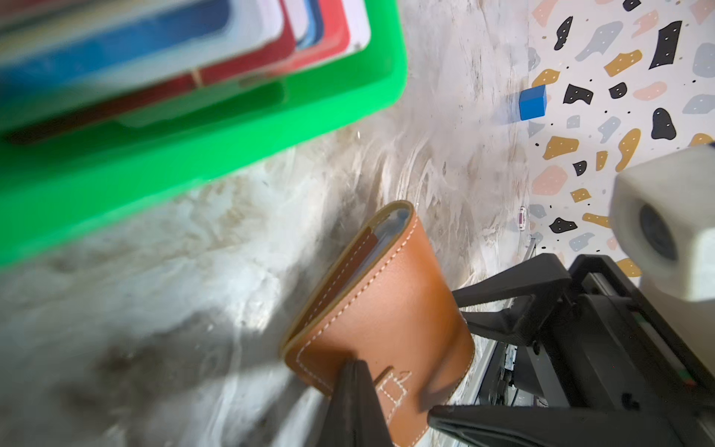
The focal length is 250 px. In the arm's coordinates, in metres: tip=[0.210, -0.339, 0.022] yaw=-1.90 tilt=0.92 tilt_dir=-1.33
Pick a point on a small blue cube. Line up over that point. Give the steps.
Small blue cube: at (532, 98)
Where the gripper would land: (324, 365)
Offset right in the picture ≈ 0.379 m
Offset up in the picture ≈ 0.229 m
Picture right, in the arm's axes = (cos(yaw), sin(yaw)) = (cos(-1.90), sin(-1.90)) = (-0.323, -0.946)
Picture up, in the arm's axes = (-sin(yaw), cos(yaw)) = (0.946, -0.323)
Move = offset right × picture right + offset up × picture up = 0.379 × (-0.323, -0.946) + 0.229 × (0.946, -0.323) = (0.094, -0.433) m
New position = tip + move = (0.210, -0.339) + (0.094, -0.433) = (0.304, -0.772) m
Distance to move = √(0.094² + (-0.433)²) = 0.443 m
Lined up before moving (within 0.02 m)? 0.443 ≥ 0.02, so no
